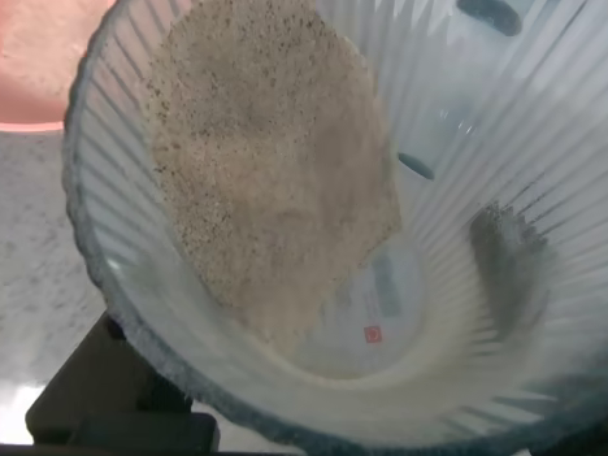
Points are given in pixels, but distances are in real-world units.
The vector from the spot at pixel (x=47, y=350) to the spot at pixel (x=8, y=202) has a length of 0.080 meters.
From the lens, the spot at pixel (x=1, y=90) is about 0.194 meters away.
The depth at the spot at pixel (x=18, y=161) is 0.223 meters.
